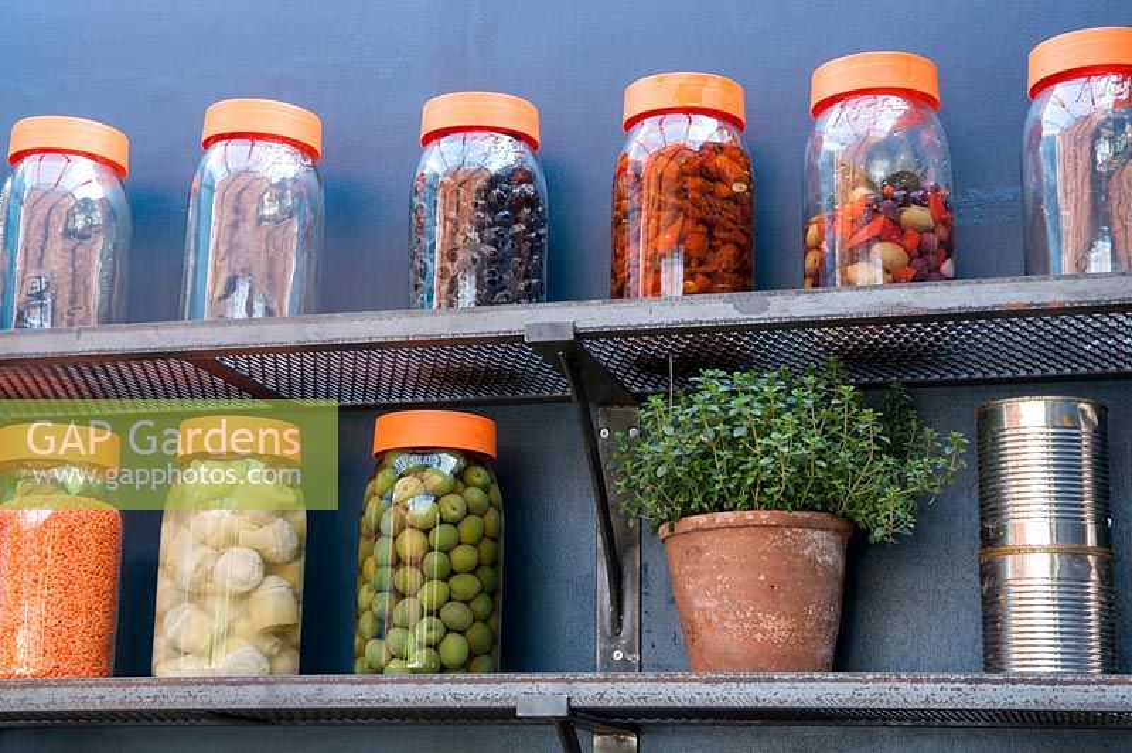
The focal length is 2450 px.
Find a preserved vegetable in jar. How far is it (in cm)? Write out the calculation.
Position in the image: (430, 547)
Edge pixels: (425, 671), (436, 411)
Apparent size = √((436 − 425)² + (671 − 411)²) = 260 px
True size ≈ 20.8 cm
Distance = focal length × true size ÷ apparent size = 2450 × 20.8 ÷ 260 = 196.0 cm
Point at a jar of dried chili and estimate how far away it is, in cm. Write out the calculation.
Position in the image: (682, 190)
Edge pixels: (679, 295), (685, 74)
Apparent size = √((685 − 679)² + (295 − 74)²) = 221 px
True size ≈ 17.7 cm
Distance = focal length × true size ÷ apparent size = 2450 × 17.7 ÷ 221 = 196.2 cm
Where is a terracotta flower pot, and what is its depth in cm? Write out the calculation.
Position in the image: (759, 589)
Edge pixels: (670, 572), (839, 602)
Apparent size = √((839 − 670)² + (602 − 572)²) = 172 px
True size ≈ 13.0 cm
Distance = focal length × true size ÷ apparent size = 2450 × 13.0 ÷ 172 = 185.2 cm
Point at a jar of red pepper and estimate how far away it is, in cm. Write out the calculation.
Position in the image: (876, 174)
Edge pixels: (876, 53), (876, 282)
Apparent size = 282 − 53 = 229 px
True size ≈ 18.1 cm
Distance = focal length × true size ÷ apparent size = 2450 × 18.1 ÷ 229 = 193.6 cm
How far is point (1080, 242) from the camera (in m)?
1.869
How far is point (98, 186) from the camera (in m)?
2.109
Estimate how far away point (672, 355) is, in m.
1.949
